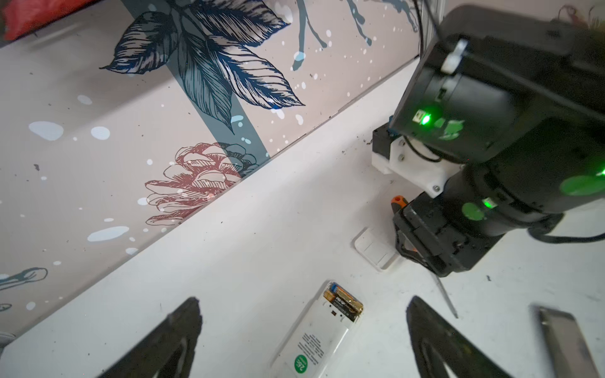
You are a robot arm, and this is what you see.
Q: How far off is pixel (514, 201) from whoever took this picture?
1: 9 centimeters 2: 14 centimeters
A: 2: 14 centimeters
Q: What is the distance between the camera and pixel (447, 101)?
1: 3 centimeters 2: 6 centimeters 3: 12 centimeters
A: 3: 12 centimeters
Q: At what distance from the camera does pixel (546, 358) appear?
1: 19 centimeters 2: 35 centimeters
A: 1: 19 centimeters
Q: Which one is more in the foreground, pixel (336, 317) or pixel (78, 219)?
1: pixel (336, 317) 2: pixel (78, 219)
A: 1: pixel (336, 317)
